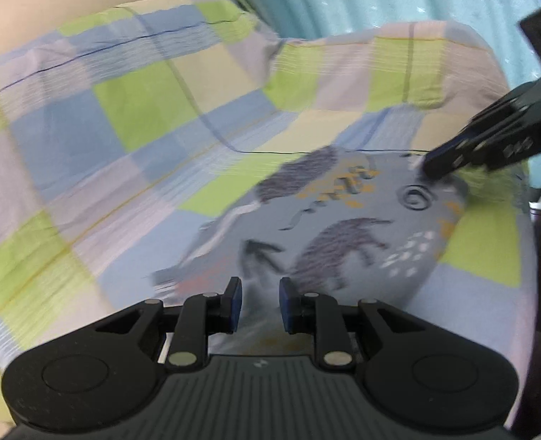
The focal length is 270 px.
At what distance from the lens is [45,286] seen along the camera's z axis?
0.27 m

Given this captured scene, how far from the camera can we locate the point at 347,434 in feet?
0.12

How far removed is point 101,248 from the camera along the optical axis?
33.5cm

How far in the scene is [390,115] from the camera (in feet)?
1.29

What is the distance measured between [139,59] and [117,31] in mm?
90

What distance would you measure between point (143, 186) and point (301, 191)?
279 mm

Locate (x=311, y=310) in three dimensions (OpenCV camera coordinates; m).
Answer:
(0.016, 0.035, 0.098)

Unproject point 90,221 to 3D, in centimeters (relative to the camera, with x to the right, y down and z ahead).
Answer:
(-27.2, 0.3, 33.0)

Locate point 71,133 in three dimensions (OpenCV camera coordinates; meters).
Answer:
(-0.311, -0.136, 0.309)

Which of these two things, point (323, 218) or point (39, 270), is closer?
point (323, 218)

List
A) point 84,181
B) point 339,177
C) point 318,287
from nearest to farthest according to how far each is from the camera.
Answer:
point 318,287, point 339,177, point 84,181

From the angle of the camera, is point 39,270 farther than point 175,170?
No

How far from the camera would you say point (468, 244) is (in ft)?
0.56

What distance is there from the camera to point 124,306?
242 mm

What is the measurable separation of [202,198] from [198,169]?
0.314 feet

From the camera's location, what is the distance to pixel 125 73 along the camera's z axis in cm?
37.7

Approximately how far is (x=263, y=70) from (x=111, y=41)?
37.0cm

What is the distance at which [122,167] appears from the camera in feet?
1.24

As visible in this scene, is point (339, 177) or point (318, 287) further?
point (339, 177)

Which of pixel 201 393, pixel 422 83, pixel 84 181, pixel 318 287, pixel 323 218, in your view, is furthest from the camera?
pixel 422 83

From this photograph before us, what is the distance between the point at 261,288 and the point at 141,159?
33.9 centimetres

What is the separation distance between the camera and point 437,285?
0.16 meters

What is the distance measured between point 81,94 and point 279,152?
1.199 ft
